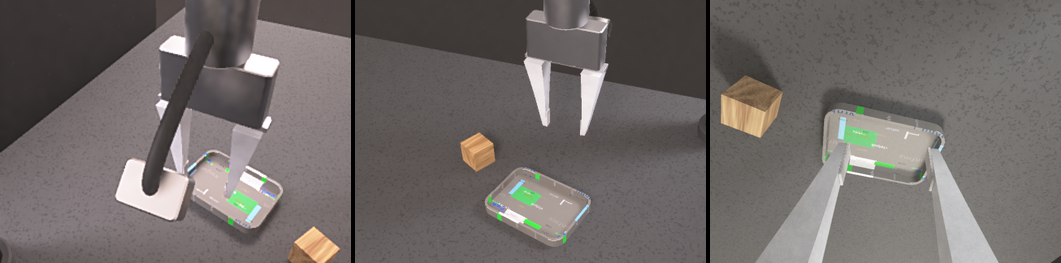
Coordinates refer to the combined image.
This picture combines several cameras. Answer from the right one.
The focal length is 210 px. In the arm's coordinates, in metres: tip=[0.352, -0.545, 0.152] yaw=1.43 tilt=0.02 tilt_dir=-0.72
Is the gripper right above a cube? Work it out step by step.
Cube: at (750, 105)
Where the gripper would land: (893, 86)
Offset right in the image ≈ -0.133 m
Offset up in the image ≈ -0.009 m
Image right, in the arm's axes = (cos(yaw), sin(yaw)) = (cos(1.43), sin(1.43)) = (0.140, 0.990)
Image up, in the arm's axes = (-sin(yaw), cos(yaw)) = (-0.990, 0.140)
Move = offset right × image right + offset up × image up = -0.133 × (0.140, 0.990) + (-0.009) × (-0.990, 0.140) = (-0.010, -0.133) m
Target = tip + move = (0.352, -0.545) + (-0.010, -0.133) = (0.342, -0.678) m
Length of the move = √((-0.010)² + (-0.133)²) = 0.133 m
Lined up (within 0.02 m)? 0.133 ≥ 0.02, so no
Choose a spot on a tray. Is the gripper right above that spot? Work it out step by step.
Tray: at (881, 142)
Where the gripper would land: (893, 86)
Offset right in the image ≈ -0.010 m
Offset up in the image ≈ -0.080 m
Image right, in the arm's axes = (cos(yaw), sin(yaw)) = (cos(1.43), sin(1.43)) = (0.140, 0.990)
Image up, in the arm's axes = (-sin(yaw), cos(yaw)) = (-0.990, 0.140)
Move = offset right × image right + offset up × image up = -0.010 × (0.140, 0.990) + (-0.080) × (-0.990, 0.140) = (0.078, -0.021) m
Target = tip + move = (0.352, -0.545) + (0.078, -0.021) = (0.430, -0.566) m
Length of the move = √(0.078² + (-0.021)²) = 0.081 m
Lined up (within 0.02 m)? 0.081 ≥ 0.02, so no
